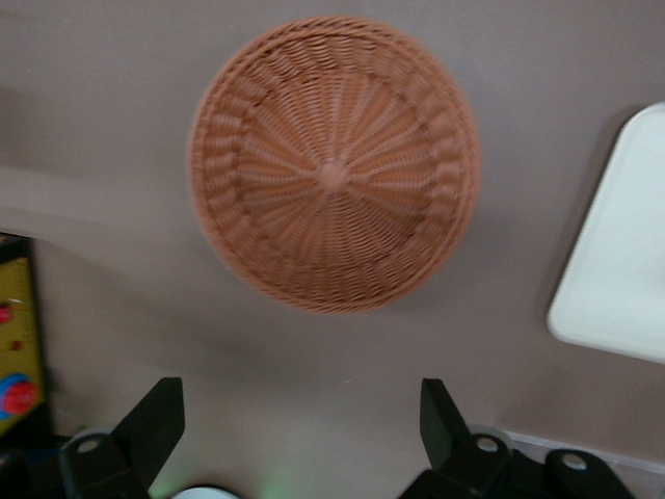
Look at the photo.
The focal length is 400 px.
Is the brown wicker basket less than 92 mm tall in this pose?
Yes
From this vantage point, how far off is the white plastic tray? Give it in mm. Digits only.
456
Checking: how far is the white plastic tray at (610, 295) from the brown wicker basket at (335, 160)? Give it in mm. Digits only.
348
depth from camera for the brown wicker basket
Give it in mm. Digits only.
443
